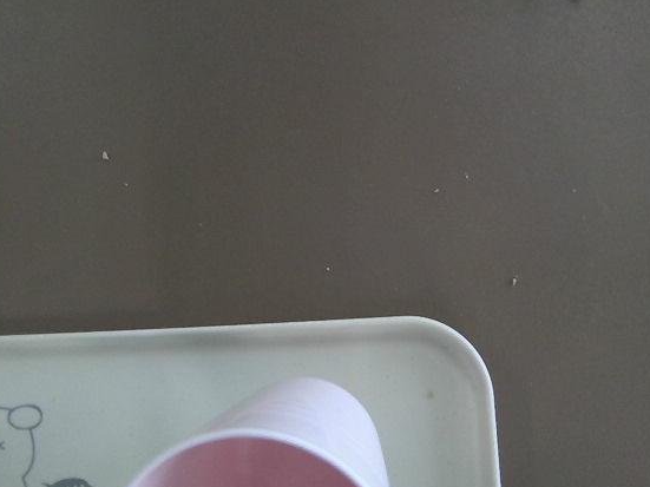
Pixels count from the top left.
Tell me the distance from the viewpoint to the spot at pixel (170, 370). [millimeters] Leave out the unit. 266
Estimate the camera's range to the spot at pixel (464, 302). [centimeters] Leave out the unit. 24.4
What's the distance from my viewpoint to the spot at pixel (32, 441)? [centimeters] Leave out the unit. 27.7
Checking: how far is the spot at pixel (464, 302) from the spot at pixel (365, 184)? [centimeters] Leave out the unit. 7.1
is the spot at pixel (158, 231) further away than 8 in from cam Yes
